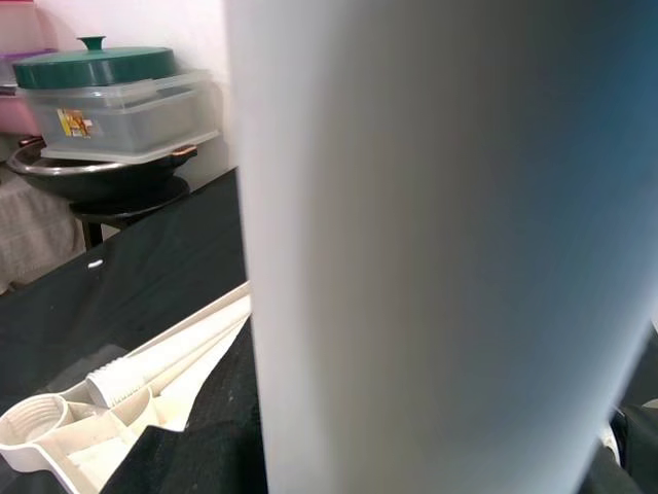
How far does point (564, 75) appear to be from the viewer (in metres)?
0.046

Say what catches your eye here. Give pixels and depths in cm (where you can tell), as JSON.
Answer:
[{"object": "leg", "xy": [432, 248], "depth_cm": 5.3}, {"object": "green lid", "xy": [95, 68]}]

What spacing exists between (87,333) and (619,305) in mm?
541

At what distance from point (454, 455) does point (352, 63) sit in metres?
0.059

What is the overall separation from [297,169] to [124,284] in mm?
592

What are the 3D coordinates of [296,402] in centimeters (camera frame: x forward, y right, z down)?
(6.6, -0.5, 2.4)

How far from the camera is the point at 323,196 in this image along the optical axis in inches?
2.18

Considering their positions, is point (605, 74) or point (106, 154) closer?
point (605, 74)

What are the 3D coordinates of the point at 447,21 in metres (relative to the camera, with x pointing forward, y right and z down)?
(0.046, 0.013, -0.025)

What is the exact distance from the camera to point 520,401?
0.061m

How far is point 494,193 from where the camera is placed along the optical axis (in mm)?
50

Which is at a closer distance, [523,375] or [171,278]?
[523,375]

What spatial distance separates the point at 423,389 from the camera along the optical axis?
6.0cm

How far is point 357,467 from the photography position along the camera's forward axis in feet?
0.218

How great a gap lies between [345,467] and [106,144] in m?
0.674

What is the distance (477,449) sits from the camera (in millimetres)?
64

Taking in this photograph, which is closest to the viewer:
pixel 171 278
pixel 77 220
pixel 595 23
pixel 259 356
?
pixel 595 23

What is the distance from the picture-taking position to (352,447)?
0.215ft
